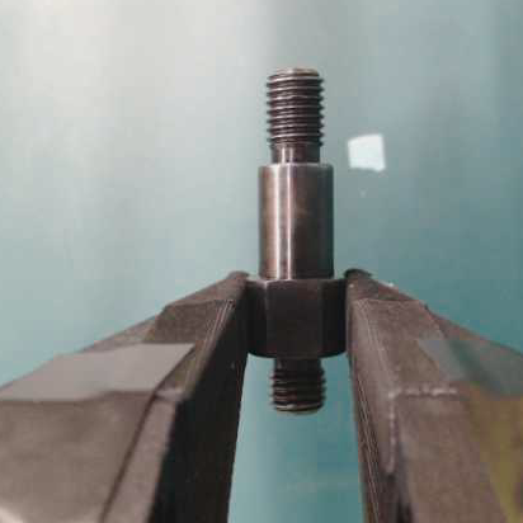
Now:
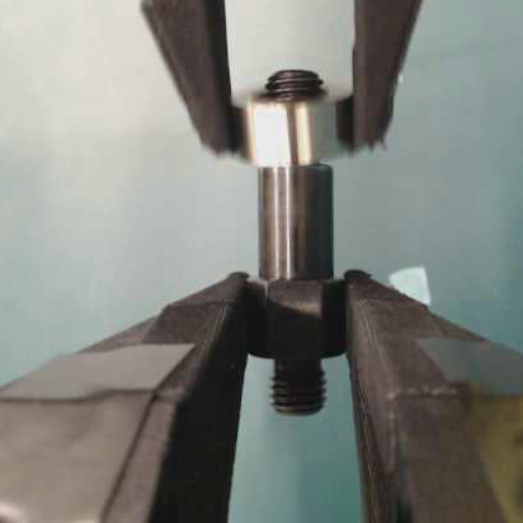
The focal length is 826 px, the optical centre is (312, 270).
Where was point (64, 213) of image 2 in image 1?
[43, 66]
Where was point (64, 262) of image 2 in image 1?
[44, 113]
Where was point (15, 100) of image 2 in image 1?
out of view
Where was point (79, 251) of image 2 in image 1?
[59, 104]
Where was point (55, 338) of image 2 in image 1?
[38, 184]
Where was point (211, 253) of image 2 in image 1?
[184, 112]
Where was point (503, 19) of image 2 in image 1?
out of view
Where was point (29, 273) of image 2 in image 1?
[11, 122]
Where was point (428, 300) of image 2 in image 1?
[382, 166]
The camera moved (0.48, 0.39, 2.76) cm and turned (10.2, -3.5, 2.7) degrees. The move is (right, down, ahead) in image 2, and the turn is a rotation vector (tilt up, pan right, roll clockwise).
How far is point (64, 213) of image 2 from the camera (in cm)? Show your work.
Match in image 1: (43, 66)
Lens distortion: small
With the camera's turn undone = (43, 66) rotated by (-10.2, 3.5, -2.7) degrees = (99, 230)
Disparity in x = 99 - 64 = 35 px
Pixels from centre = 99 - 312 = -213 px
Depth = (focal length · move right - pixels from centre · move ahead) / disparity = (826 · 0.48 - (-213) · 2.76) / 35 = (396.48 - (-587.88)) / 35 = 984.36 / 35 = 28.1 cm
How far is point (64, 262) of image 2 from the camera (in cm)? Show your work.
Match in image 1: (44, 113)
Lens distortion: small
With the camera's turn undone = (44, 113) rotated by (-10.2, 3.5, -2.7) degrees = (99, 274)
Disparity in x = 99 - 64 = 35 px
Pixels from centre = 99 - 312 = -213 px
Depth = (focal length · move right - pixels from centre · move ahead) / disparity = (826 · 0.48 - (-213) · 2.76) / 35 = (396.48 - (-587.88)) / 35 = 984.36 / 35 = 28.1 cm
